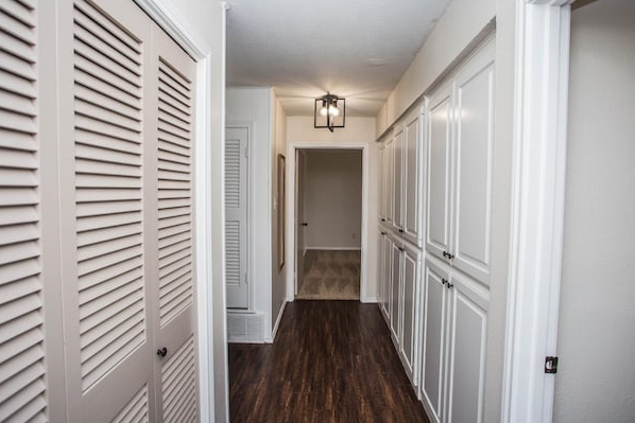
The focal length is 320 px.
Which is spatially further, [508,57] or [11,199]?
[508,57]

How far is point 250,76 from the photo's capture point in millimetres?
2695

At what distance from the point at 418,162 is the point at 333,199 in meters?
5.75

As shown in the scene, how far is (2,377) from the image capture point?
1.85ft

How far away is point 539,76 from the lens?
90 centimetres

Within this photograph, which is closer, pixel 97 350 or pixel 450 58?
pixel 97 350

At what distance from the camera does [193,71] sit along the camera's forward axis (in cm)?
137

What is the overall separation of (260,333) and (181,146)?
231 centimetres

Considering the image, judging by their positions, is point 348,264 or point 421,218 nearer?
point 421,218

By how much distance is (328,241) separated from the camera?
796 cm

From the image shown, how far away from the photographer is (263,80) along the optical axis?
2.76 m

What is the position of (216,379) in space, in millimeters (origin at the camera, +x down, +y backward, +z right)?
(831, -1608, -502)

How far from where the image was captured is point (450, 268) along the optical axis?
1.63m

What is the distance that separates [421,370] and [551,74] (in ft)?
6.28

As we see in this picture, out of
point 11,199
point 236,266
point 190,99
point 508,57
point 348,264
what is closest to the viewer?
point 11,199

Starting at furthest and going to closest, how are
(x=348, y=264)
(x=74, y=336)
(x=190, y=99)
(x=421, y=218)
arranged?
1. (x=348, y=264)
2. (x=421, y=218)
3. (x=190, y=99)
4. (x=74, y=336)

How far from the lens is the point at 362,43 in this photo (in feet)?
6.61

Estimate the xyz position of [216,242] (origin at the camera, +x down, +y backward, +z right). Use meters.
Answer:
(0.15, -1.57, -0.49)

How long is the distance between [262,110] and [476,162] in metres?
2.20

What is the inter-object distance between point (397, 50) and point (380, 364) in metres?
2.42

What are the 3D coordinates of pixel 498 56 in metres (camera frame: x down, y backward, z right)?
(-0.55, -1.11, 0.64)

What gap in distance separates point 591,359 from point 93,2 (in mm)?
1728

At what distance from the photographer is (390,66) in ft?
7.76
